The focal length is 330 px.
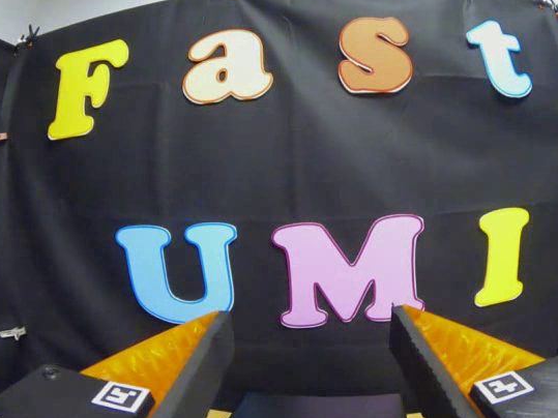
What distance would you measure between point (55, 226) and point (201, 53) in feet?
2.406

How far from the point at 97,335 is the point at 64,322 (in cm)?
14.0

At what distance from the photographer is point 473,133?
716mm

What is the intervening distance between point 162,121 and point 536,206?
102.5 centimetres

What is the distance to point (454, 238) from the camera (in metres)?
0.726

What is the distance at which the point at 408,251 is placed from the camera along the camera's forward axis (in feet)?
2.436

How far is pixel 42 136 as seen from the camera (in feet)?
2.789

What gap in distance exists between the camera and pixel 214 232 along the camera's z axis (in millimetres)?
806

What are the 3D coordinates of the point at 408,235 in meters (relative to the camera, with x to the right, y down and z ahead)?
(0.300, 0.078, 0.742)

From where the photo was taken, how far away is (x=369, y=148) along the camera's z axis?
0.754 meters

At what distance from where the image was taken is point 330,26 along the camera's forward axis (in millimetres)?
735

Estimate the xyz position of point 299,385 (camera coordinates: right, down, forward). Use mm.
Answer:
(41, 562, 790)

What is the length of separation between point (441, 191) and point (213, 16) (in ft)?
2.716

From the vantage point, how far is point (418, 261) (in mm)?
739

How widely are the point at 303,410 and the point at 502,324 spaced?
1.872ft

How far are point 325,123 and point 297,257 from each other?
36.7cm

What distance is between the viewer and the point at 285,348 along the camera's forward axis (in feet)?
2.608

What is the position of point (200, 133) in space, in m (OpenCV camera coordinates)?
(-0.200, -0.210, 0.802)
